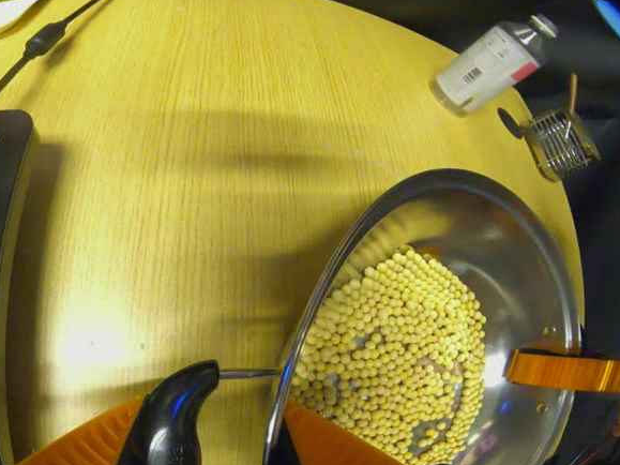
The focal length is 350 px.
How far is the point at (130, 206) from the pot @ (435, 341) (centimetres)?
21.4 centimetres.

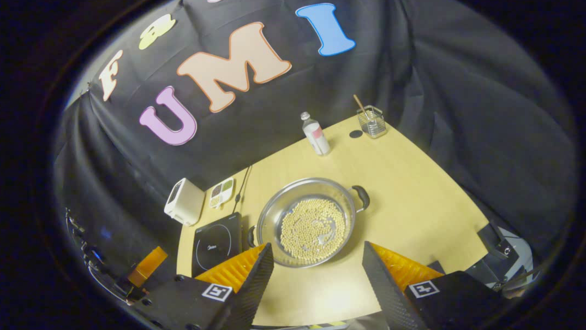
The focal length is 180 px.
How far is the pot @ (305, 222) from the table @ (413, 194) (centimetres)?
30.4 centimetres.

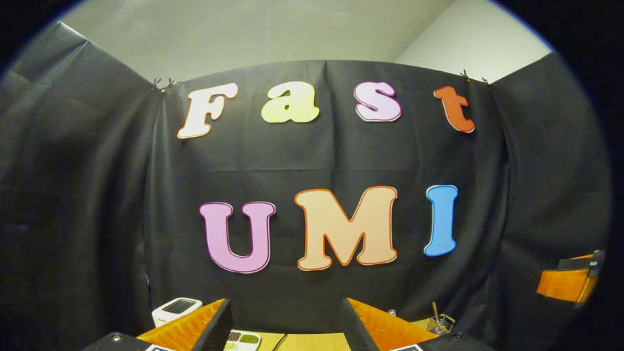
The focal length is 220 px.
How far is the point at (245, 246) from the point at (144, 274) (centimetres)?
52.5 centimetres.

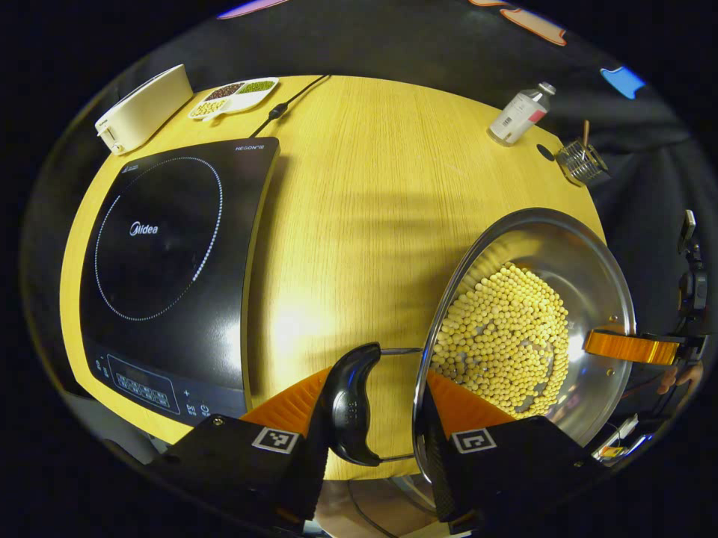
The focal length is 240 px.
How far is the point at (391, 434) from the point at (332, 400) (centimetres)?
10.3 centimetres.

